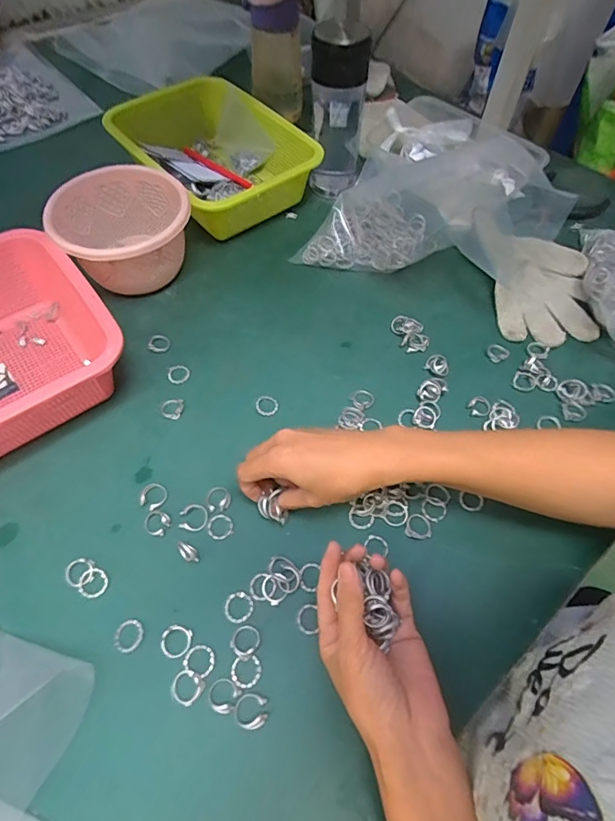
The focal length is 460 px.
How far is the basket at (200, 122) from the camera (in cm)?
62.4
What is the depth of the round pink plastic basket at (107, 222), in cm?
52.3
